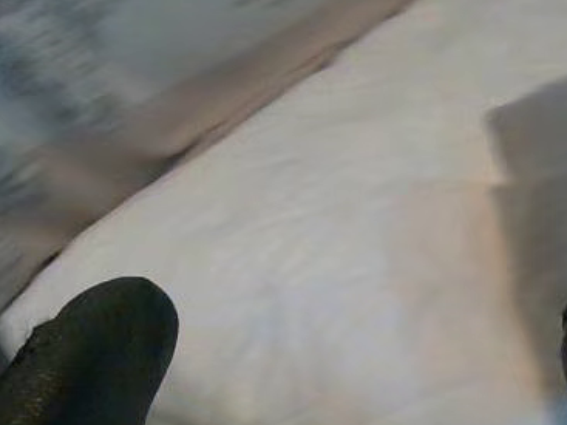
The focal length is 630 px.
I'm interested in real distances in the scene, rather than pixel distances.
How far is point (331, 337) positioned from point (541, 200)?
0.171 meters

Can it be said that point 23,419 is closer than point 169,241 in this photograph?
Yes

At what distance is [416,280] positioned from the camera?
0.469 meters

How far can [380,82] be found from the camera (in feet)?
2.759

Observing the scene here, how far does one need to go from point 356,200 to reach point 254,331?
17.8 centimetres

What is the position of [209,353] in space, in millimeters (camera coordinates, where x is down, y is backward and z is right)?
(105, -469, -55)

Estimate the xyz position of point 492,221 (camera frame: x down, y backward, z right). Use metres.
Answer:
(0.008, -0.510, 0.169)

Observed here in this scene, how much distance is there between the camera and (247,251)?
55.5cm

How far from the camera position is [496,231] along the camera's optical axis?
0.498 metres

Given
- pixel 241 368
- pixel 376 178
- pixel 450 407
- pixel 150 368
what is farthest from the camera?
pixel 376 178

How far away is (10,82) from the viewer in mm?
632

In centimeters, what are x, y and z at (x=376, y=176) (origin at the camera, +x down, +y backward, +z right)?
(-3.3, -61.6, 8.9)

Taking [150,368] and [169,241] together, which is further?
[169,241]

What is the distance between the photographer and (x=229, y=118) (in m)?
0.828

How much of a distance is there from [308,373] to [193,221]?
24.3 centimetres

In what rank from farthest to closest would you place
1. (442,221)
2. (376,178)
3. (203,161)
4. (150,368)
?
(203,161) → (376,178) → (442,221) → (150,368)

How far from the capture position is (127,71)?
730 mm

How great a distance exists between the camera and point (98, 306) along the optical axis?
89 mm

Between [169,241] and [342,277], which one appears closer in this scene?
[342,277]

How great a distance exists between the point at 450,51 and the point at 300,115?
243mm

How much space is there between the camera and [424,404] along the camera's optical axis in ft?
1.252

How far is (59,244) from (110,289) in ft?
1.925

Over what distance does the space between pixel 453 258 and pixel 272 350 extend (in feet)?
0.505
